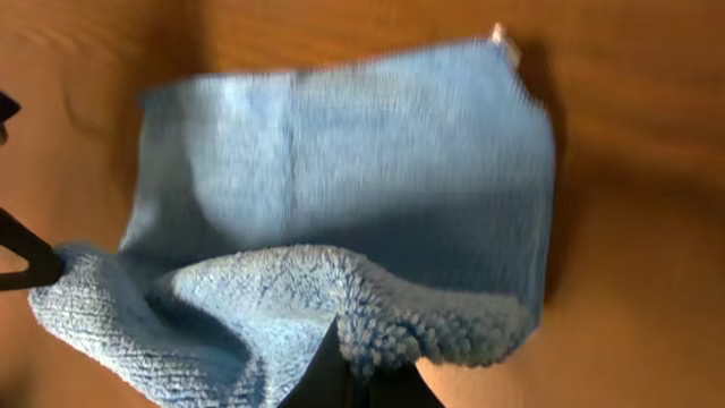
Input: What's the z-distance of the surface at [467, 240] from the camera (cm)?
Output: 18.5 centimeters
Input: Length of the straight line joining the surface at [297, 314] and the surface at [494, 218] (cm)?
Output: 10.5 centimeters
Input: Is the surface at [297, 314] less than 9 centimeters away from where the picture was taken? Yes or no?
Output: No
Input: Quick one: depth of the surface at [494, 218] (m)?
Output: 0.182 meters
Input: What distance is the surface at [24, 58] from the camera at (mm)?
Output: 404 millimeters
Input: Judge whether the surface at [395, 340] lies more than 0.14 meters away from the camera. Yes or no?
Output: No
